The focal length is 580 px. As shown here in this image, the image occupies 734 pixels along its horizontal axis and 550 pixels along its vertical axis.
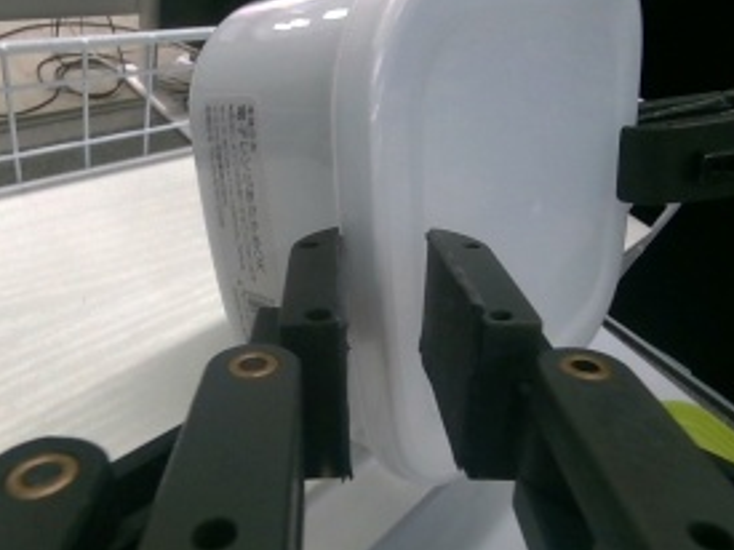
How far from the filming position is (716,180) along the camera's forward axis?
0.187 m

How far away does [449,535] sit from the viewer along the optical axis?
0.372 meters

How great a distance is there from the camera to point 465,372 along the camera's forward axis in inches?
3.38

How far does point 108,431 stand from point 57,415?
34mm

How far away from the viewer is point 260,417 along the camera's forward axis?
0.064m

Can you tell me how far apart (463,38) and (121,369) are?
33.5 centimetres

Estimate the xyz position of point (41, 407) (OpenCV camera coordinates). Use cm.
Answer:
(-20.4, 8.3, 35.2)

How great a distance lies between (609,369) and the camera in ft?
0.252

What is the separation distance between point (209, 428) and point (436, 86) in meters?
0.100

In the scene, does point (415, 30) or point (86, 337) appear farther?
point (86, 337)

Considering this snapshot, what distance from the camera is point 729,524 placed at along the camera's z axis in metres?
0.051

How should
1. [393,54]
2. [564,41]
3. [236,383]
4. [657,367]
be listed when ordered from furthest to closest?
[657,367] > [564,41] > [393,54] > [236,383]

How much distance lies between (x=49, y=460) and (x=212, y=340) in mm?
377

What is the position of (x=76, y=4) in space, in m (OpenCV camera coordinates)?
(-0.799, -0.743, 1.577)

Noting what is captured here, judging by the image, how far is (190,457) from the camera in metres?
0.058

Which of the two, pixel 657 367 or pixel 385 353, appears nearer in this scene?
pixel 385 353

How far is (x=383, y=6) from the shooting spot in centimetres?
11.5

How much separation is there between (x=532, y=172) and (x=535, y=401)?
121mm

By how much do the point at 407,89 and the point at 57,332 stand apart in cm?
36.2

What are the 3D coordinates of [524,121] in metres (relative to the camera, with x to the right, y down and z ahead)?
(0.046, -0.045, 0.172)

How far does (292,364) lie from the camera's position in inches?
2.94

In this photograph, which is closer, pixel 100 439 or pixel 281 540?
pixel 281 540

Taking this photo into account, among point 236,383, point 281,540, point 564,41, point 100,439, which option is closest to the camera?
point 281,540
